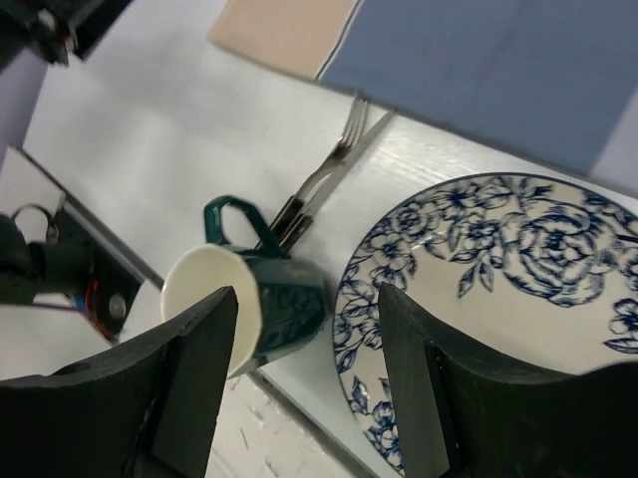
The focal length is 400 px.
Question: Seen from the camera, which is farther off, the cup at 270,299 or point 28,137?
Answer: point 28,137

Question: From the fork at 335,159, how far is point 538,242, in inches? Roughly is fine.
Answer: 6 inches

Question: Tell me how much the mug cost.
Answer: I can't tell the mug's price from a photo.

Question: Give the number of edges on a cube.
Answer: 12 edges

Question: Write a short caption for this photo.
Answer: A gripper reaches over a table with a green mug, a floral-patterned plate and some cutlery.

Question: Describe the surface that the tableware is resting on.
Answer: It is resting on a plain white tabletop.

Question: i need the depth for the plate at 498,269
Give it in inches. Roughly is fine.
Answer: 10 inches

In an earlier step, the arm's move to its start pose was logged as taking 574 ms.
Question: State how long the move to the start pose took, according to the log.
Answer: The move to the start pose took 574 ms.

